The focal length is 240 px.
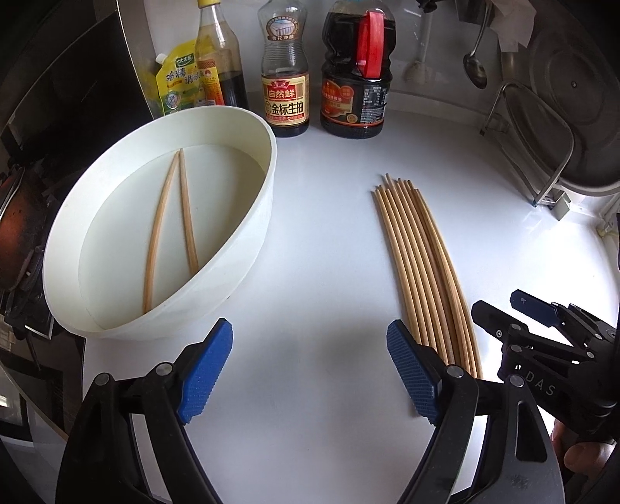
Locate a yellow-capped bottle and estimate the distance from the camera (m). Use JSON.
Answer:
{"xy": [219, 66], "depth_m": 0.224}

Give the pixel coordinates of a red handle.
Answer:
(371,46)

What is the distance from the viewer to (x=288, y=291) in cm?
20.5

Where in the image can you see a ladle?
(475,66)

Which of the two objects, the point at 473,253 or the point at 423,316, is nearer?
the point at 423,316

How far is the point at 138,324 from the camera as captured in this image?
0.108 metres

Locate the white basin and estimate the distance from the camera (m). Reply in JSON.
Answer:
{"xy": [256, 217], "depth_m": 0.152}

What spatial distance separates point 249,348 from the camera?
18.1cm

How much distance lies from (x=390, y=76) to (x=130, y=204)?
0.384 metres

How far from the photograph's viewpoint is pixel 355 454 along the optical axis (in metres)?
0.137

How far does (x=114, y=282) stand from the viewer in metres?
0.180

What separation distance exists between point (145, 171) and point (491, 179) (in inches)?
21.03

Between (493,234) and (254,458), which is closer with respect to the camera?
(254,458)

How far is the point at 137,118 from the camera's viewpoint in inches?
11.13

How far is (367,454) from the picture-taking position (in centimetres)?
13.6

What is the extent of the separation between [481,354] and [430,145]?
318mm

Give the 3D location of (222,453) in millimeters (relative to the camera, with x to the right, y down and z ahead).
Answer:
(-71, 157, 135)

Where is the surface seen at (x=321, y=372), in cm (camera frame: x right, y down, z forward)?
(0.9, 8.9, 17.2)

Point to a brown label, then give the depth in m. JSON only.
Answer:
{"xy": [285, 89], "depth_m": 0.248}

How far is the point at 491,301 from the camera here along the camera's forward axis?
7.71 inches

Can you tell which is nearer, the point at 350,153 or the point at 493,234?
the point at 493,234

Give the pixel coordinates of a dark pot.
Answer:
(16, 217)

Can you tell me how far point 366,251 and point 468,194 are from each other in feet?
0.628
